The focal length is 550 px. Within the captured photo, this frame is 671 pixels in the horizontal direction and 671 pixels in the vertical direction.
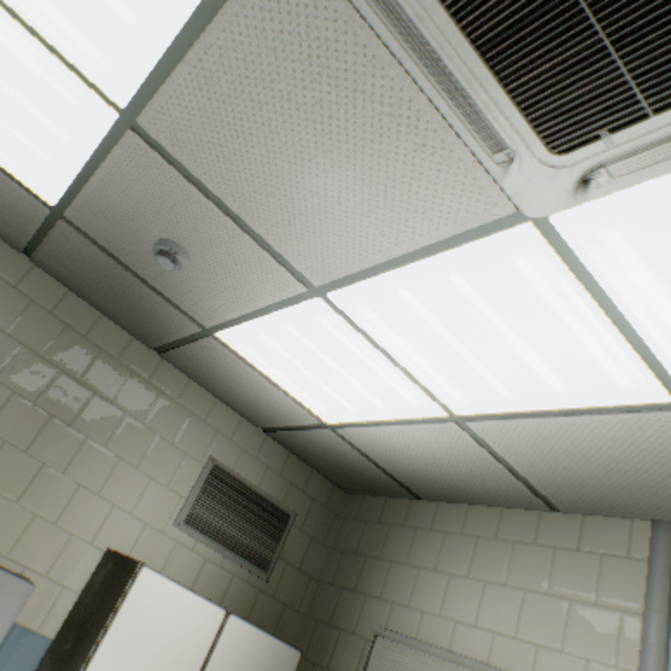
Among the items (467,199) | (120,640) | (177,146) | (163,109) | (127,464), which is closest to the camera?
(467,199)

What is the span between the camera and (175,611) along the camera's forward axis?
9.68 feet

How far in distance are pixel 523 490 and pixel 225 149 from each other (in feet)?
8.02

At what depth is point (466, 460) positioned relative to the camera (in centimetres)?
316

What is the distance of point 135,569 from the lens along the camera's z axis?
2.88 m

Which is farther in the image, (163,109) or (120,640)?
(120,640)

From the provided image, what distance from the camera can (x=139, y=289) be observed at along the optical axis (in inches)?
119

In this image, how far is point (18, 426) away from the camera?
3.11 meters

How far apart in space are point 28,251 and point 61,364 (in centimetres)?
71

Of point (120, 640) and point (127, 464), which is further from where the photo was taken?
point (127, 464)

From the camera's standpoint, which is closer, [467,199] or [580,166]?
[580,166]

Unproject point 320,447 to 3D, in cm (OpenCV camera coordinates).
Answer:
(-12, 78, 393)

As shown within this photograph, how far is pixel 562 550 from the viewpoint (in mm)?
3122

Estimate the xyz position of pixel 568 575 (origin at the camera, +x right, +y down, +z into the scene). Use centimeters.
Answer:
(120, 124, 303)

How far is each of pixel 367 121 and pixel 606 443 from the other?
1751 mm

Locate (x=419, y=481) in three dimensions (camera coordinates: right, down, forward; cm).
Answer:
(53, 95, 371)

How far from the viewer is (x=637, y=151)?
4.19 feet

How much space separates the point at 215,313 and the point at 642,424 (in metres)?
1.99

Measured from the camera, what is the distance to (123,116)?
1929 mm

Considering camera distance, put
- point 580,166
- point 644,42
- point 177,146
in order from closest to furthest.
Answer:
point 644,42 < point 580,166 < point 177,146

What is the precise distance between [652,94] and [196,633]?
3.12 metres

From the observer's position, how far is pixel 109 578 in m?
3.02

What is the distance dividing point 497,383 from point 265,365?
4.38 ft
